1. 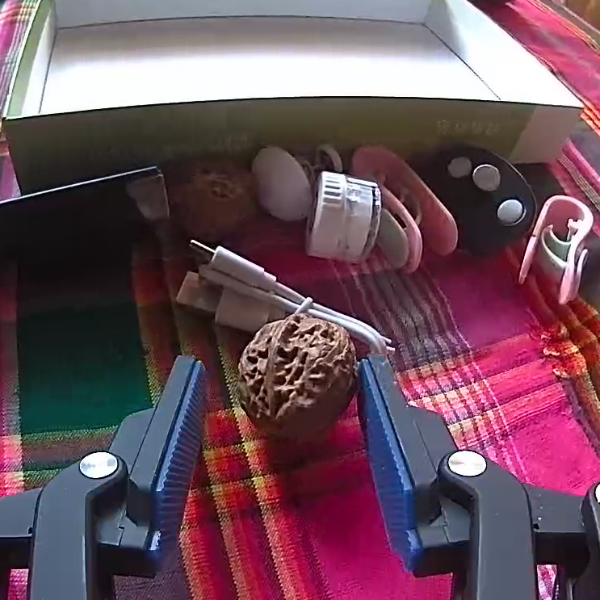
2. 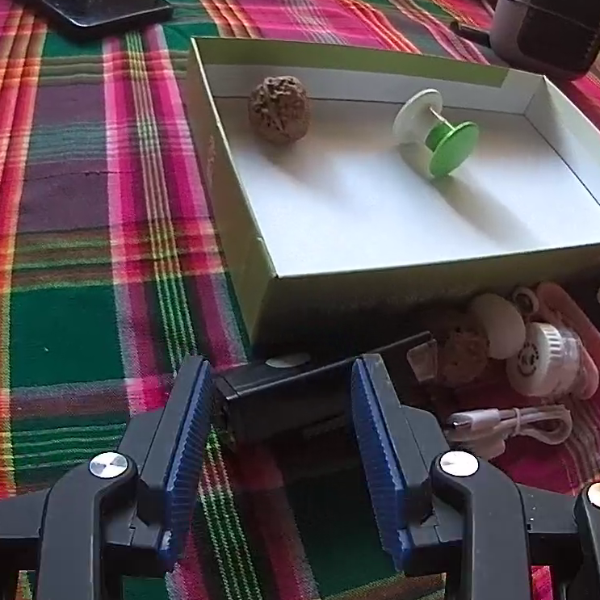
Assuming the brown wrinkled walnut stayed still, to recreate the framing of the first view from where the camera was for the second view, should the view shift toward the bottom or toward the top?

toward the top

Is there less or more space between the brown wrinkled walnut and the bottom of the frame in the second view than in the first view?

more

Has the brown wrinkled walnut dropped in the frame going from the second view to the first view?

yes

